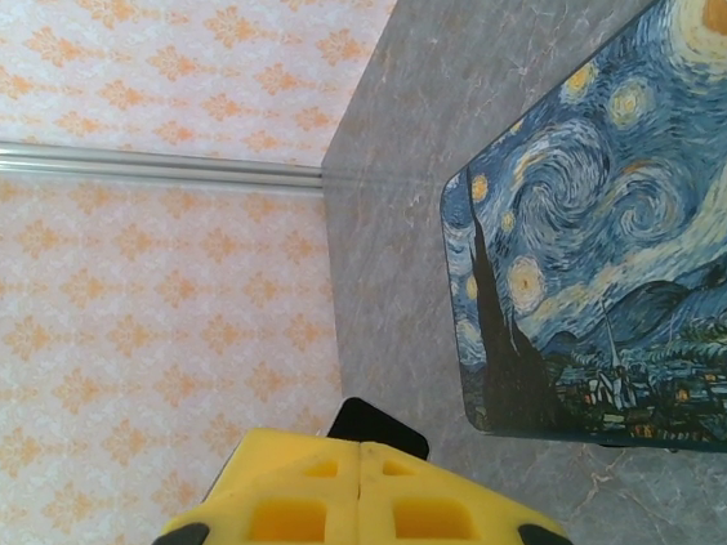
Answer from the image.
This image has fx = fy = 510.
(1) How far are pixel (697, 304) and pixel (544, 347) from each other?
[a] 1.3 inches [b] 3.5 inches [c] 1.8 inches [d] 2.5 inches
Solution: d
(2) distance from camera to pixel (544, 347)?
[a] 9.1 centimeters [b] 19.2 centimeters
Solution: b
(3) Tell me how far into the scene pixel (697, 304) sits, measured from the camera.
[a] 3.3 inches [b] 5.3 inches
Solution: b
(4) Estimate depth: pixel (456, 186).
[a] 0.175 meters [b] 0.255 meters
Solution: b
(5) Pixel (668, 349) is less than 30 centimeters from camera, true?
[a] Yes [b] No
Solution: a
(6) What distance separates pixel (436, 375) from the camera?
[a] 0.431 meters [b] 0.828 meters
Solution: a
